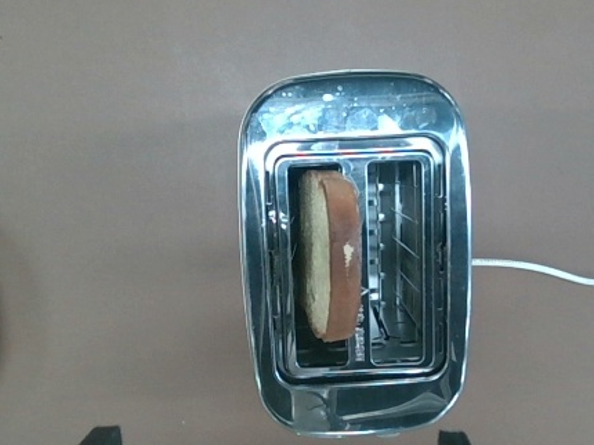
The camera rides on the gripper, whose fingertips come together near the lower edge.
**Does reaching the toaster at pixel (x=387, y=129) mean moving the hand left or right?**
right

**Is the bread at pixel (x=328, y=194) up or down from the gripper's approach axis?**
up

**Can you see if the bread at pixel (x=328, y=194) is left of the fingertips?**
no

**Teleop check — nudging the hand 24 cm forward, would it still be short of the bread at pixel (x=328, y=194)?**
no

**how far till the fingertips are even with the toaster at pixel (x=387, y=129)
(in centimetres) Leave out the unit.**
19

